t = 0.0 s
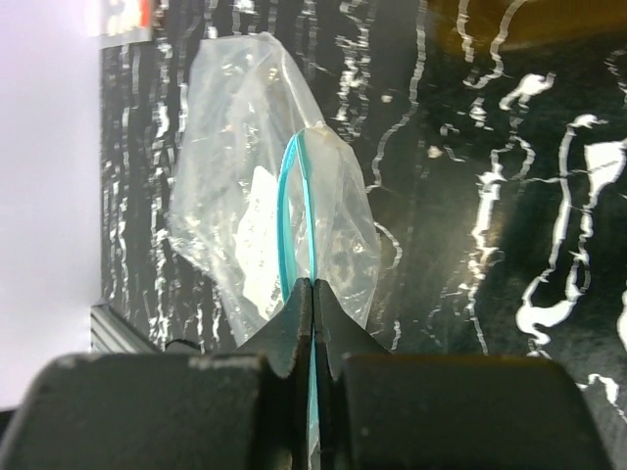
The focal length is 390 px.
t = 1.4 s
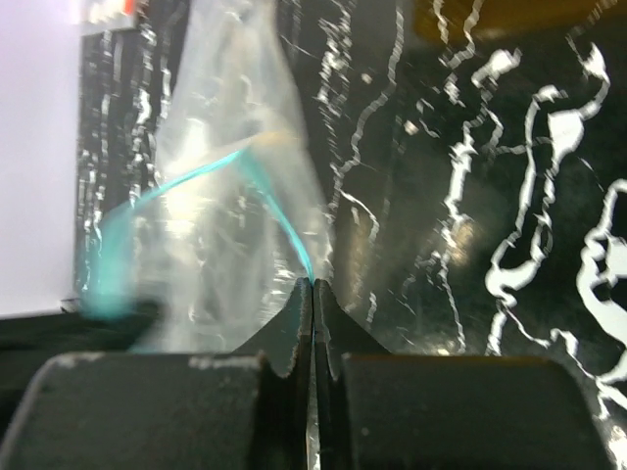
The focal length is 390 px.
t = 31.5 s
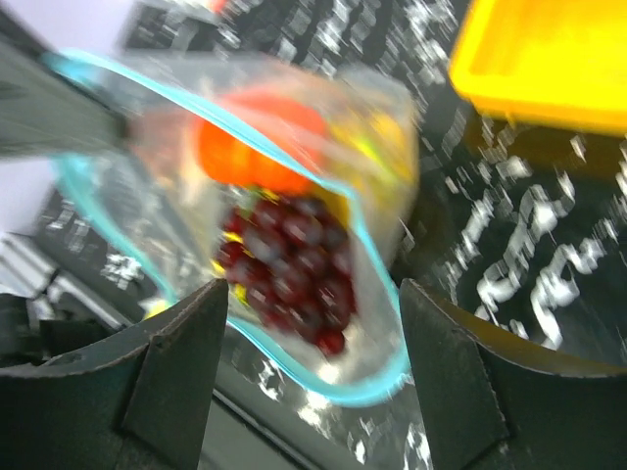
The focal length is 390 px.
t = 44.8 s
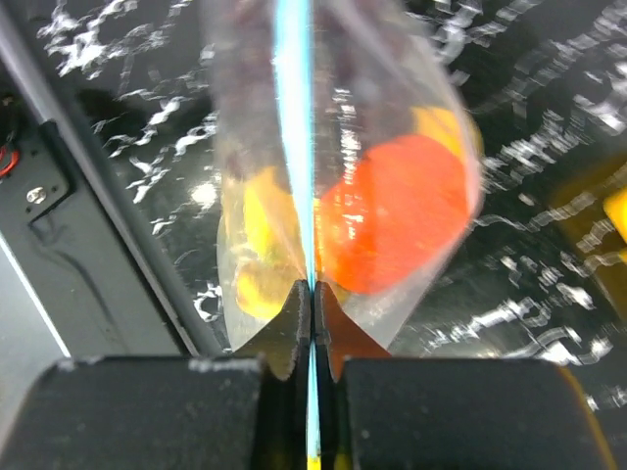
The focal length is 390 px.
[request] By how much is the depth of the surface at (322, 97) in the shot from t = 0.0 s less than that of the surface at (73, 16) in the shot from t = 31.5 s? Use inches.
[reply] 13.3 inches
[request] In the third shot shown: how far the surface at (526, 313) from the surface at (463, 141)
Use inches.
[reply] 6.3 inches
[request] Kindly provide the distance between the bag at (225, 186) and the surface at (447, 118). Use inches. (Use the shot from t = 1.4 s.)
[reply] 8.3 inches
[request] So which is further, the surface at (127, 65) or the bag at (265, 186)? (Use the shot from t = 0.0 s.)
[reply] the surface at (127, 65)
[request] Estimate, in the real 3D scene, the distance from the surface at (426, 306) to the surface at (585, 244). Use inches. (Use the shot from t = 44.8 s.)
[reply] 4.8 inches
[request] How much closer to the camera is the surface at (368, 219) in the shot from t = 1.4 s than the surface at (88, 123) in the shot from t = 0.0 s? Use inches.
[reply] 15.8 inches
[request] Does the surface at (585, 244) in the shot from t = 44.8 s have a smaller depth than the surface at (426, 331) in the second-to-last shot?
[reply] no
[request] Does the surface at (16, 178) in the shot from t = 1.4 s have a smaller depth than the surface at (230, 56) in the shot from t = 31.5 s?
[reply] no
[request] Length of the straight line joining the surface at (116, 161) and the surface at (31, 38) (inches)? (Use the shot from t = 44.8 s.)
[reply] 5.7 inches
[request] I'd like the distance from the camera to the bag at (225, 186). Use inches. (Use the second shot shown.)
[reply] 13.8 inches
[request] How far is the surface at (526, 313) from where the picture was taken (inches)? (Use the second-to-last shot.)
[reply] 11.9 inches
